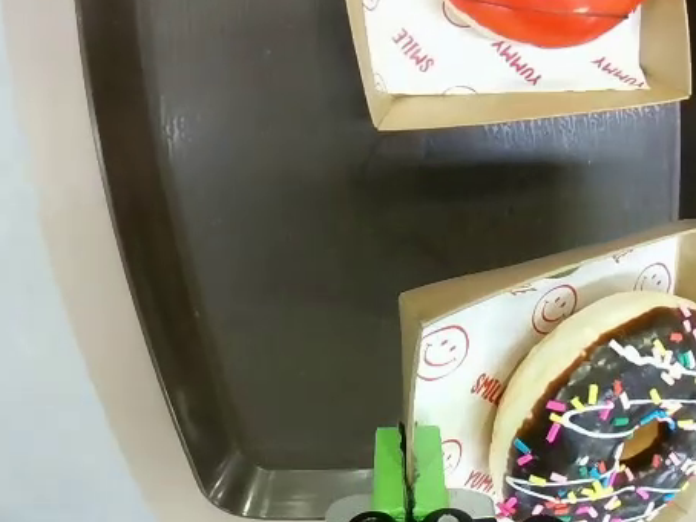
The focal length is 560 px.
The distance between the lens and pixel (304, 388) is 294mm.
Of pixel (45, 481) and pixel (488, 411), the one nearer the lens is pixel (488, 411).
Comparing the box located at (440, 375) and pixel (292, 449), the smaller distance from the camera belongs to the box located at (440, 375).
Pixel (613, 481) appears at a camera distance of 150mm.
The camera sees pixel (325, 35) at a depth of 232mm.
